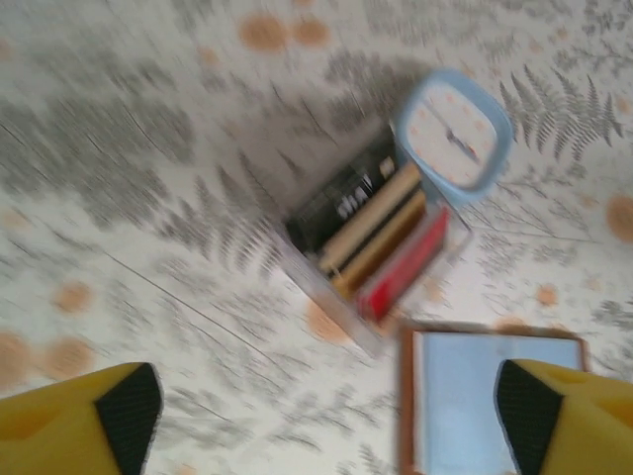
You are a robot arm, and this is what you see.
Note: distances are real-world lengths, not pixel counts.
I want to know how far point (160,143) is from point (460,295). 10.1 inches
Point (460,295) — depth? 12.0 inches
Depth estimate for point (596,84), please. 15.1 inches
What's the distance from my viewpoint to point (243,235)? 11.1 inches
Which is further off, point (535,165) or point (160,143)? point (535,165)
